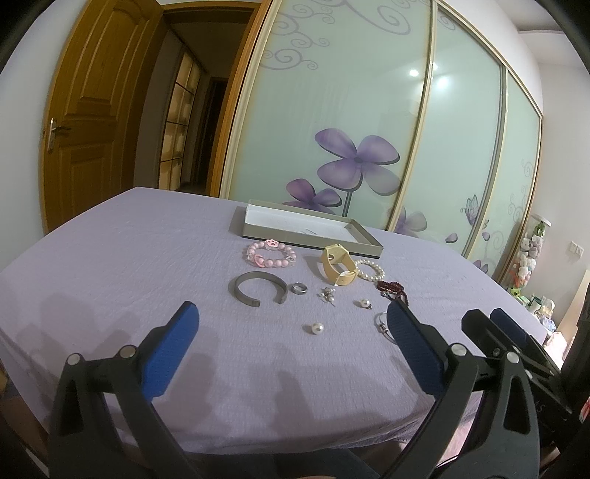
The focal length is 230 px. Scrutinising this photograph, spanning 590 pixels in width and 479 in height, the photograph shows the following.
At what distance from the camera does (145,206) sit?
0.431 meters

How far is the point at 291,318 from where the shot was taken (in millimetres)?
243

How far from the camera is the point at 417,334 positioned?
7.7 centimetres

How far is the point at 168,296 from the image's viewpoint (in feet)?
0.718

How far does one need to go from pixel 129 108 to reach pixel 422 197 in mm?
2063

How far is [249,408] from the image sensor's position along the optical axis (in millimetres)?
133

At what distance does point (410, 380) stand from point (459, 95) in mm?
1436

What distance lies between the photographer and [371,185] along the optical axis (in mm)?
997

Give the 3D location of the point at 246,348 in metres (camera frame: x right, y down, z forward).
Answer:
(-0.044, 0.100, 0.190)

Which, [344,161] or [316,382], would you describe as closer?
[316,382]

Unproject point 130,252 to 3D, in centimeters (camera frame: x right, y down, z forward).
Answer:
(-23.7, 1.8, 26.5)

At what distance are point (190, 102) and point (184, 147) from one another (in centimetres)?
73.3

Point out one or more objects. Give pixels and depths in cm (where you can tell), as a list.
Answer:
- pink bead bracelet (270,252)
- shallow grey tray (257,230): 40.5 cm
- wooden door (92,122)
- grey cuff (257,287): 28.1 cm
- tan watch (337,265)
- ring (298,287)

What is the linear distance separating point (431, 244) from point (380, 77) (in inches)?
30.33

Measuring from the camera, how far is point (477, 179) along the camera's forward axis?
1088 mm

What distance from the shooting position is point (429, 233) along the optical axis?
3.923 ft

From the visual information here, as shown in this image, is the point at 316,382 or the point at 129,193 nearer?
the point at 316,382
